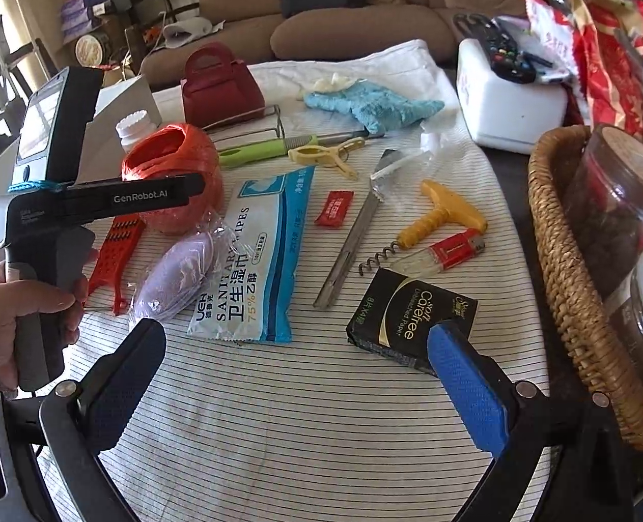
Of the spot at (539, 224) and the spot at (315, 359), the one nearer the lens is the spot at (539, 224).
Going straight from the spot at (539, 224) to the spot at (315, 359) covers 0.168 m.
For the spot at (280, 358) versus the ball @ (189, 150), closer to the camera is the spot at (280, 358).
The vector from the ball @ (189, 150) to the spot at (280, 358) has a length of 0.185 m.
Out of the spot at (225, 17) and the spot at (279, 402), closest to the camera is the spot at (279, 402).
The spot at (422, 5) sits 1.046 m from the camera.
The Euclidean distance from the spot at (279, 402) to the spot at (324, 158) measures 0.246 m.
